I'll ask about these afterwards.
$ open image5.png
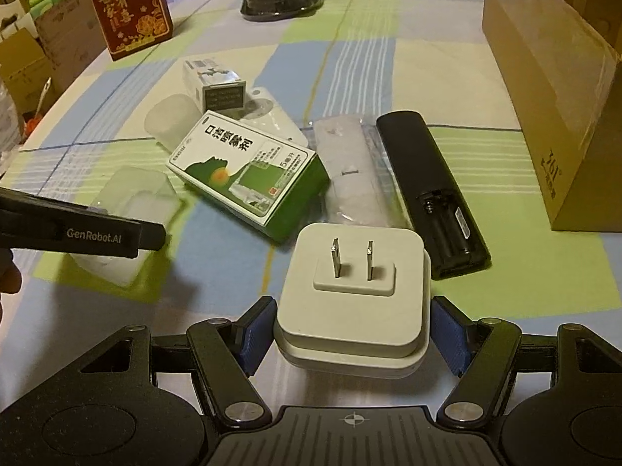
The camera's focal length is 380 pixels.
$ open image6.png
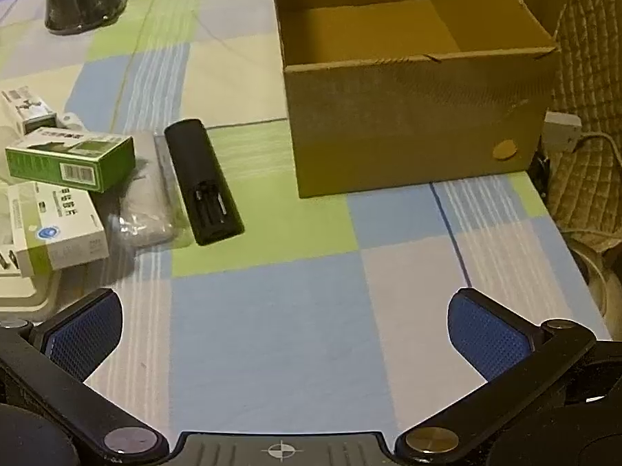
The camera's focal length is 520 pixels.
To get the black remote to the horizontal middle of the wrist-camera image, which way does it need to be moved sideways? right
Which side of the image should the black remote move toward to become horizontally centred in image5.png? left
